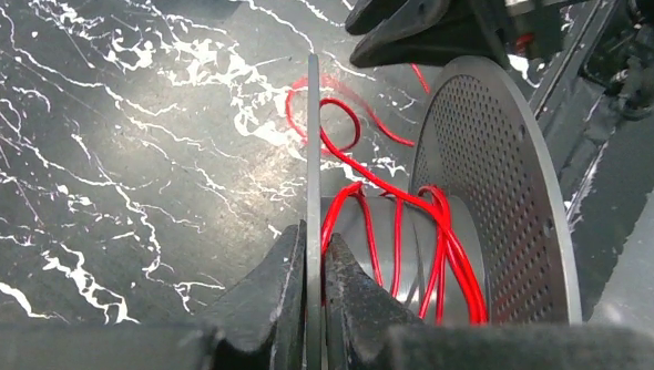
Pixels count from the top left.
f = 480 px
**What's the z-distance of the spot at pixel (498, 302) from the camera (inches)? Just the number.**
6.0

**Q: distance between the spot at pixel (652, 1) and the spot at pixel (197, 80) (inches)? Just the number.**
16.2

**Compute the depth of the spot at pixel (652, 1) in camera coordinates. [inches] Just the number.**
16.6

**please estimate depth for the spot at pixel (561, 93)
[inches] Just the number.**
17.2

